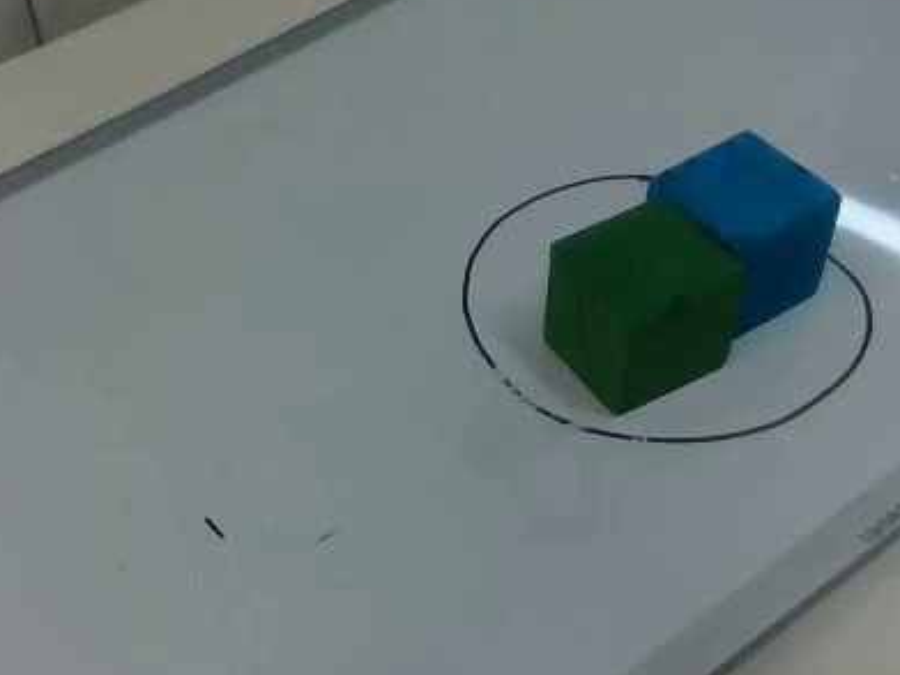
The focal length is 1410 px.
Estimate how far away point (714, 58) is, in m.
0.67
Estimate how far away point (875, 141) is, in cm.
61.7
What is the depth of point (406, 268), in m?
0.59
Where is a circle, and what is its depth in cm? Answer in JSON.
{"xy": [792, 362], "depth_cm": 53.5}
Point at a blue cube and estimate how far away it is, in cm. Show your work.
Pixel: (742, 190)
Edge pixels: (712, 148), (809, 297)
Size in the image = sqrt((809 - 712)^2 + (297 - 148)^2) = 178 px
True size ≈ 6.9 cm
Depth = focal length * true size / size in the image = 1410 * 6.9 / 178 = 54.7 cm
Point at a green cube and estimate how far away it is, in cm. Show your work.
Pixel: (645, 293)
Edge pixels: (549, 347), (736, 259)
Size in the image = sqrt((736 - 549)^2 + (347 - 259)^2) = 207 px
True size ≈ 7.5 cm
Depth = focal length * true size / size in the image = 1410 * 7.5 / 207 = 51.1 cm
